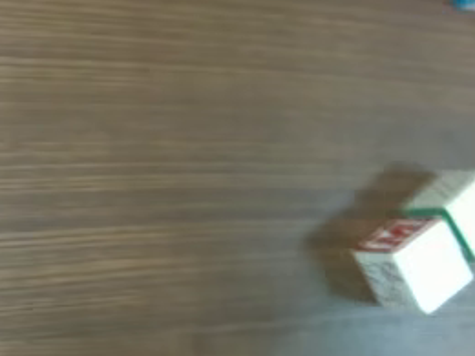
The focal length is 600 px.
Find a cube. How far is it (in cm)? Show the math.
Pixel: (411, 261)
Endpoints: (390, 221), (437, 308)
Apparent size = √((437 - 390)² + (308 - 221)²) = 99 px
Physical size ≈ 4.3 cm
Depth = focal length × physical size / apparent size = 600 × 4.3 / 99 = 26.1 cm
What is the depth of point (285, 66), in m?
0.262
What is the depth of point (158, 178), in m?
0.244
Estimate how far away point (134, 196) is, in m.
0.241
